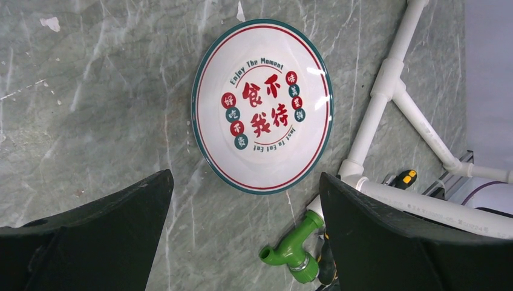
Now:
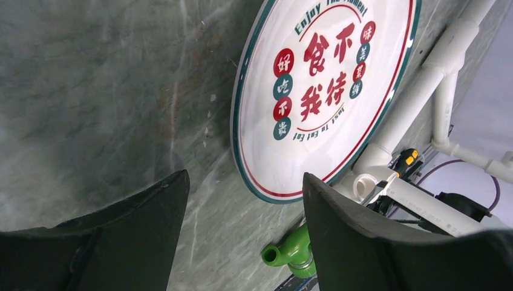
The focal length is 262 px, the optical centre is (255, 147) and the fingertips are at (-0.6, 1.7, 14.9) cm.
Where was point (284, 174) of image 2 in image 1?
[254, 174]
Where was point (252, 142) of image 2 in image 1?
[218, 150]
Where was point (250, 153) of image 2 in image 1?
[218, 157]
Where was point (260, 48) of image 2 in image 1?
[204, 92]
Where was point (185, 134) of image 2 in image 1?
[174, 143]
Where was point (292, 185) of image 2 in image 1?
[264, 182]
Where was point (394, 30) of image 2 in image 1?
[311, 73]
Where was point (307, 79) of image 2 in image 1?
[250, 109]
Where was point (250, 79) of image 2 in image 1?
[203, 108]
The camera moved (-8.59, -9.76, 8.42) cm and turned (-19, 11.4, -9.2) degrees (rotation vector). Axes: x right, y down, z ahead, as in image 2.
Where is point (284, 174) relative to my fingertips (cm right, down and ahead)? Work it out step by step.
In image 1: (254, 174)
Lens distortion: small
With the camera's turn undone = (254, 174) rotated by (19, -11.4, 9.2) degrees = (203, 81)
Shift in y = 81 - 174 = -93 px
Pixels from centre = 81 - 147 = -66 px
Depth = (focal length · move down - pixels from centre · move ahead) / shift = (262 · (-9.76) - (-66) · 8.42) / (-93) = (-2557.12 - (-555.72)) / (-93) = -2001.4 / (-93) = 21.5 cm
Right of the camera = (x - centre x) · depth / focal length = (284 - 255) · 21.5 / 262 = 2.4 cm
Down from the camera = (y - centre y) · depth / focal length = (174 - 147) · 21.5 / 262 = 2.2 cm
Offset = (right, down, depth) - fingertips = (2.4, 2.2, 21.5) - (-0.6, 1.7, 14.9) = (3.0, 0.5, 6.6) cm
Is that point where the fingertips would close? no
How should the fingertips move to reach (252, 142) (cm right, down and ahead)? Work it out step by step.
In image 1: (218, 150)
Lens distortion: small
With the camera's turn undone = (218, 150) rotated by (19, -11.4, 9.2) degrees = (166, 47)
Shift in y = 47 - 142 = -95 px
Pixels from centre = 47 - 147 = -100 px
Depth = (focal length · move down - pixels from centre · move ahead) / shift = (262 · (-9.76) - (-100) · 8.42) / (-95) = (-2557.12 - (-842)) / (-95) = -1715.12 / (-95) = 18.1 cm
Right of the camera = (x - centre x) · depth / focal length = (252 - 255) · 18.1 / 262 = -0.2 cm
Down from the camera = (y - centre y) · depth / focal length = (142 - 147) · 18.1 / 262 = -0.3 cm
Offset = (right, down, depth) - fingertips = (-0.2, -0.3, 18.1) - (-0.6, 1.7, 14.9) = (0.4, -2.0, 3.2) cm
Is that point where the fingertips would close? no
